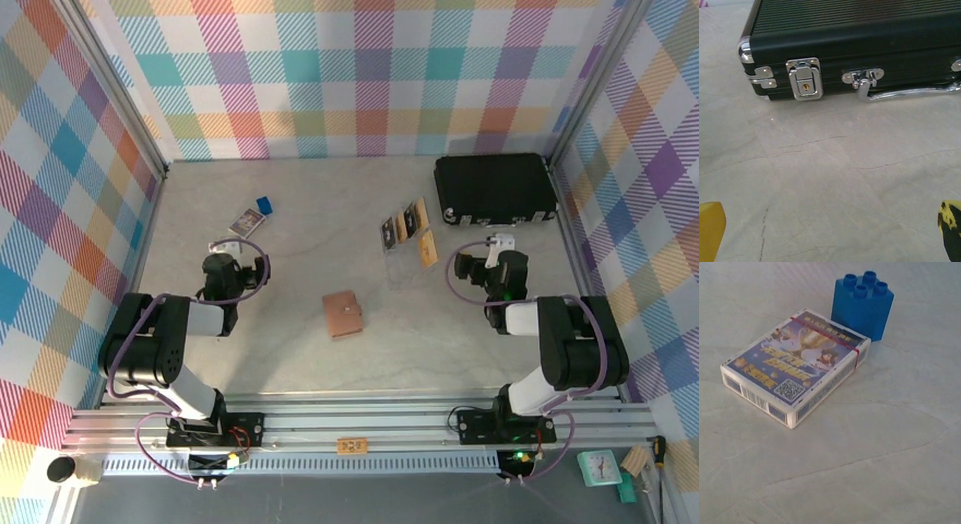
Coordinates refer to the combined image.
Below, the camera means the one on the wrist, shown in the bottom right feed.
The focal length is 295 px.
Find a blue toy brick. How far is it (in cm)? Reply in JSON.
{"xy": [862, 305], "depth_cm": 20.6}
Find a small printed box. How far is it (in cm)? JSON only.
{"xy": [795, 368], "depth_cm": 18.6}
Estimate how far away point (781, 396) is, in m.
0.173
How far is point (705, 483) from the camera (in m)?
0.157
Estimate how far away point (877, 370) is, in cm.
21.6
